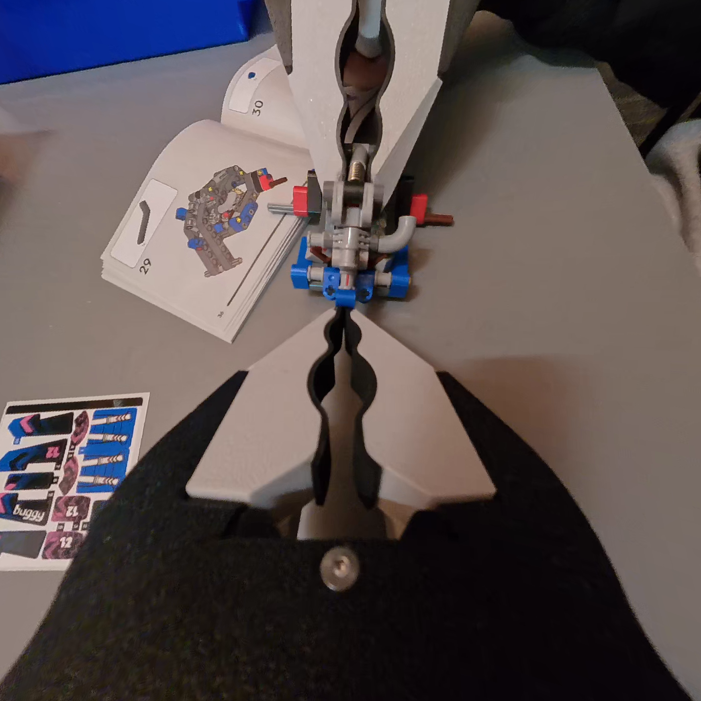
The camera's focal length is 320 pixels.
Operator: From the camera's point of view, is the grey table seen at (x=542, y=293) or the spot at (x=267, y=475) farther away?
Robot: The grey table seen at (x=542, y=293)
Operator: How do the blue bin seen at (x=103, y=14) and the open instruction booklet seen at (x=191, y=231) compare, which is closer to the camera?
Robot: The open instruction booklet
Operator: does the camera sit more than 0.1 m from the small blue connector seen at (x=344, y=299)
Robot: Yep
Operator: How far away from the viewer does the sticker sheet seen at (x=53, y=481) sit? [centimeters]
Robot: 15.8 cm
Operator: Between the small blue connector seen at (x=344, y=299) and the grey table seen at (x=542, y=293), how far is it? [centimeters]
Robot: 10.1 cm
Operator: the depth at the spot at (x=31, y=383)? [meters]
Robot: 0.178 m
